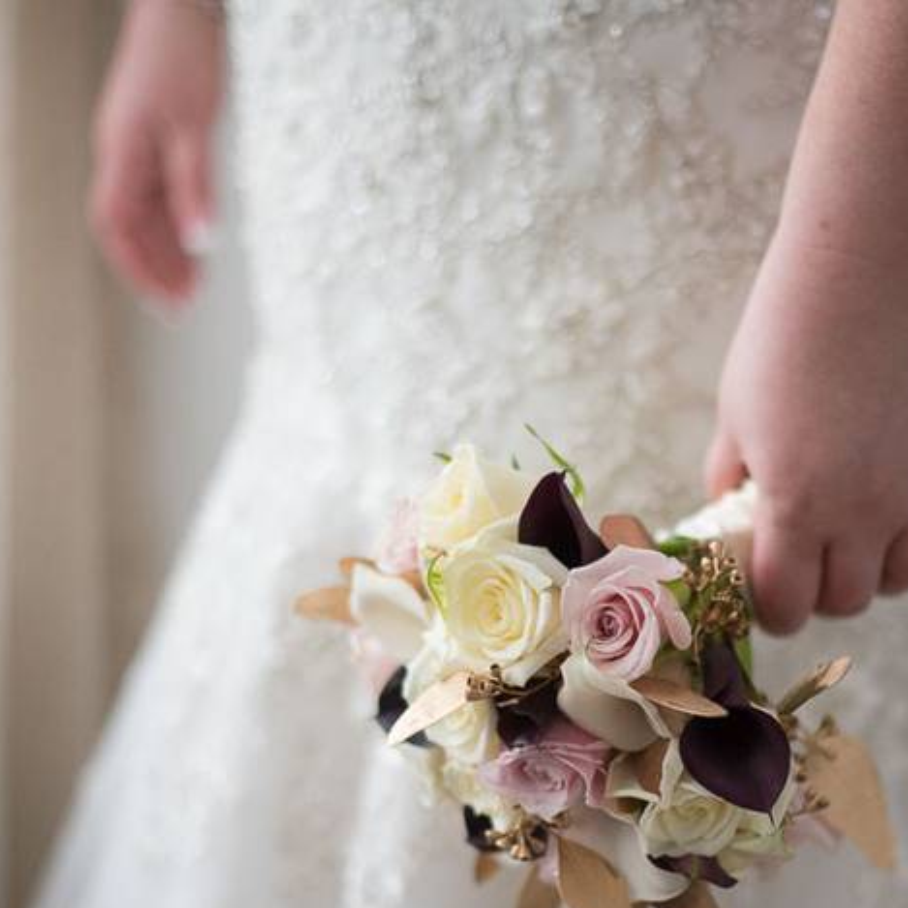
the dark purple calla lily at (734,738) grip opening (millimetres) = 33
the white rose at (500,603)_width (millimetres) = 49
camera range to the dark purple calla lily at (734,738) (millimetres) = 497
depth of the bridal bouquet (millimetres) = 491
